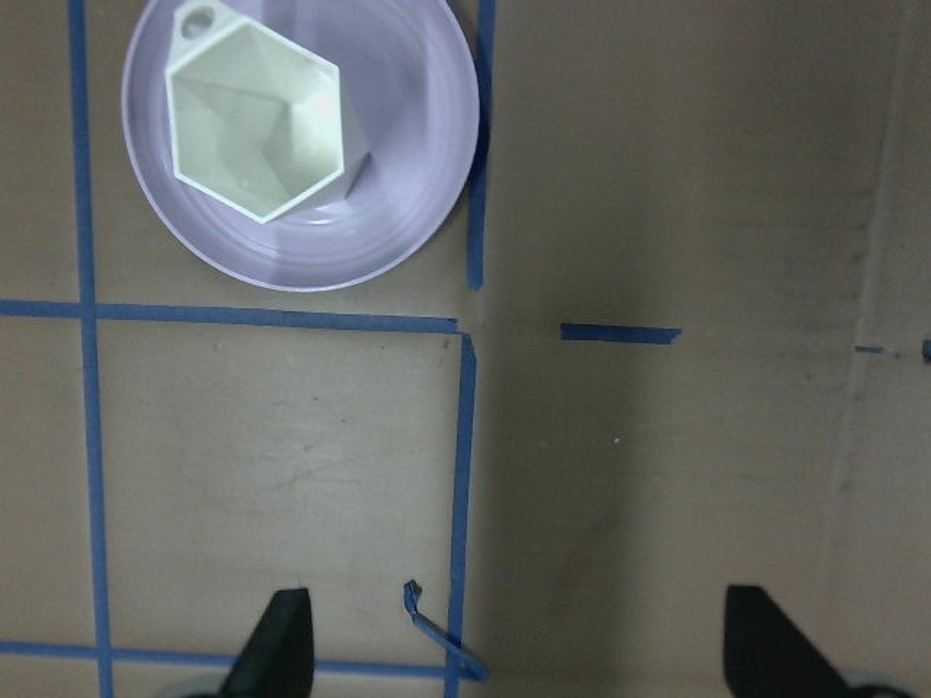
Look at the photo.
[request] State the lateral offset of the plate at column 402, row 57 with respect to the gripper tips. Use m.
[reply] 0.051 m to the left
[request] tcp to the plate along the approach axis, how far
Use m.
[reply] 0.247 m
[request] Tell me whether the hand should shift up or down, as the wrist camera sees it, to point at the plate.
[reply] up
